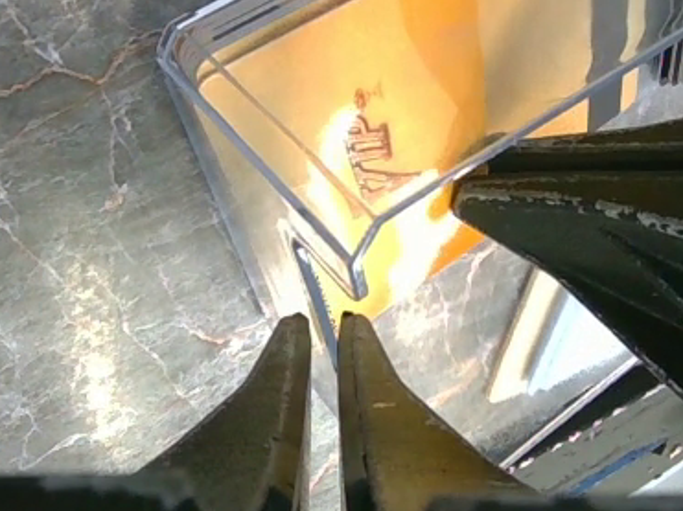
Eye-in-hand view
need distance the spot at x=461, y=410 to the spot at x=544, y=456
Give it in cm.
I'd say 10.2 cm.
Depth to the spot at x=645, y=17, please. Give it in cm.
The depth is 20.5 cm.
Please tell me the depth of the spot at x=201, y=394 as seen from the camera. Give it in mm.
Looks like 201 mm.
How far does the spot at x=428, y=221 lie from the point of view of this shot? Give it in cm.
Maybe 18.9 cm.
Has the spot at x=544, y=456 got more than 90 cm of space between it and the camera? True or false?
False.
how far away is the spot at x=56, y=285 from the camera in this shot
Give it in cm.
Around 15.5 cm.
